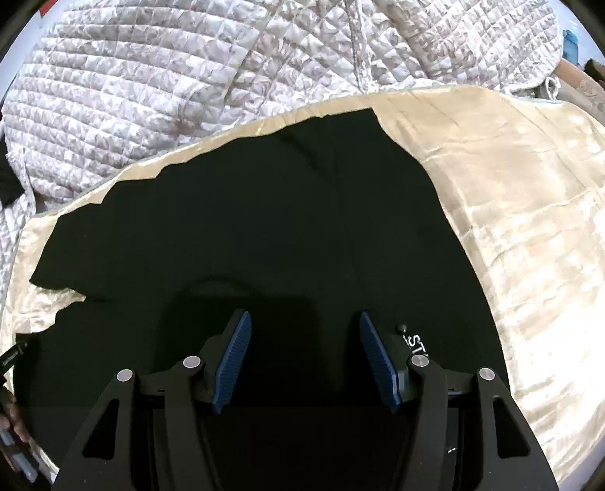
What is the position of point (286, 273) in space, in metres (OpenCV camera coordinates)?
(-0.010, 0.017, 0.143)

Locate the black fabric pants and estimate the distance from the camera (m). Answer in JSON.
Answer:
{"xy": [265, 225], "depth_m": 0.166}

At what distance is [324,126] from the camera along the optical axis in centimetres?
21.6

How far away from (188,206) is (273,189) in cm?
8.2

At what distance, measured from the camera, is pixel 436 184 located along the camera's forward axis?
16.3 centimetres

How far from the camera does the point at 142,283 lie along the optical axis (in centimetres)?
16.2

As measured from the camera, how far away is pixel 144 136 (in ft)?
0.996

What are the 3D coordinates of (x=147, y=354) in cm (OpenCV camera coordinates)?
(-10.7, 7.4, 12.8)

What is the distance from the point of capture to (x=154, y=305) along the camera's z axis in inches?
5.87

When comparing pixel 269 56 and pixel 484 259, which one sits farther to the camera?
pixel 269 56

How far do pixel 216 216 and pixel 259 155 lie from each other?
0.244 ft

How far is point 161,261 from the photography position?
17.0 cm

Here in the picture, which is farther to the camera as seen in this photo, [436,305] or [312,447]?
[436,305]

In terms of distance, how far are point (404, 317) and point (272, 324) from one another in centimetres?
7.2

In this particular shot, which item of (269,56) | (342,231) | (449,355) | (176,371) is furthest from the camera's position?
(269,56)

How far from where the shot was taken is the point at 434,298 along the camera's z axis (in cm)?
11.4

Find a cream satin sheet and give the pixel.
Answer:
[519,225]

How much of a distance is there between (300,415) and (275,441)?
1.9 centimetres

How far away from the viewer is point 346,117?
21.7 centimetres
